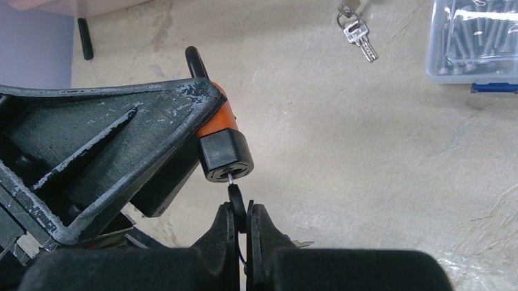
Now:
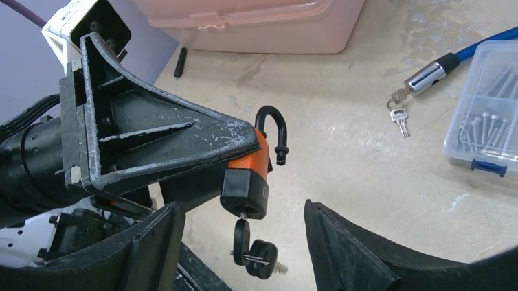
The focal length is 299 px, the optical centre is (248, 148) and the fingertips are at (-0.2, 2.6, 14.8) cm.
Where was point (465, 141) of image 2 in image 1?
[456, 58]
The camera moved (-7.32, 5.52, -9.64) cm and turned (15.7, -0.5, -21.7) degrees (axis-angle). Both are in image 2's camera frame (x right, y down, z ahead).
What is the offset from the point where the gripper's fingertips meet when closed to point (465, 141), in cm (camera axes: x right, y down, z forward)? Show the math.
Same point in image 1: (456, 58)
Lens distortion: small
With the camera's turn undone = (456, 58) rotated by (-15.7, 0.5, 21.7) degrees = (461, 223)
Shift in y = 223 − 141 = 82 px
Pixels from centre = 223 − 148 = 75 px
Depth = (focal length × move down − pixels from centre × move ahead) ÷ shift = (299 × 5.52 − 75 × (-9.64)) ÷ 82 = (1650.48 − (-723)) ÷ 82 = 2373.48 ÷ 82 = 28.9 cm
Right of the camera ≈ 21.2 cm
Down from the camera ≈ -0.8 cm
From the fingertips = (right, down, depth) − fingertips = (21.2, -0.8, 28.9) − (-0.2, 2.6, 14.8) = (21.4, -3.4, 14.1) cm
Would the fingertips close on that exact spot? no
